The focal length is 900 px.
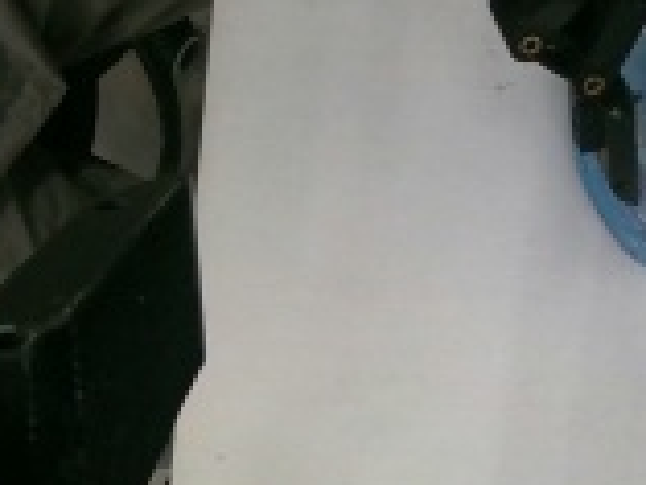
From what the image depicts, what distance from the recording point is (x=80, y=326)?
7.6 centimetres

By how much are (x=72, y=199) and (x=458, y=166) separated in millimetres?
264

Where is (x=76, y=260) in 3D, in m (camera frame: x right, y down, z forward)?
(-0.022, 0.002, 0.084)

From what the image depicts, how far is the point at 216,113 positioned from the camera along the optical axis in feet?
1.224

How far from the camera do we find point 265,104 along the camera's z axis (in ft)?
1.216

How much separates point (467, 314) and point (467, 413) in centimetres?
4.0

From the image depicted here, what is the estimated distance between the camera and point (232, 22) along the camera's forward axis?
0.371 meters

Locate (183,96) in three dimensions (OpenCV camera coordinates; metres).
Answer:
(-0.135, -0.145, 0.894)

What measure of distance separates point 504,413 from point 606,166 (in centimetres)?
15.3

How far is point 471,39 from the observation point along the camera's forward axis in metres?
0.359

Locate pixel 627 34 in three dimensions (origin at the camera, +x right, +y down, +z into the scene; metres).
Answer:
(0.073, -0.050, 0.205)

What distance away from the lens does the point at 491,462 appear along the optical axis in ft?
1.195

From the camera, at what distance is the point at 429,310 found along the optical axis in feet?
1.198

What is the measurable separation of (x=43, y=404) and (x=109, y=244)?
0.018 metres

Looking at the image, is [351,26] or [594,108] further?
[351,26]

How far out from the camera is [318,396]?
37.2 cm

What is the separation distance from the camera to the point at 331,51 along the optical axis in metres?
0.366

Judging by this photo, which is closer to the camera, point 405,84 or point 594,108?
point 594,108

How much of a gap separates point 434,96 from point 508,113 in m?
0.031

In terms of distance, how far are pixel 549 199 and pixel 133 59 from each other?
0.635 metres
